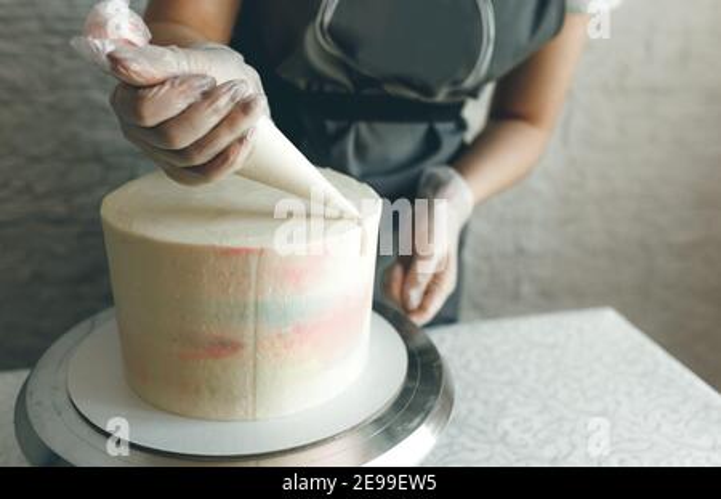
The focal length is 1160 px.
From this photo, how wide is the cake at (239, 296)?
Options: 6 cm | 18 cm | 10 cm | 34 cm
18 cm
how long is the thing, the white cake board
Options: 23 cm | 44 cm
23 cm
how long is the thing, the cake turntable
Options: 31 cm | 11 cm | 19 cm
31 cm
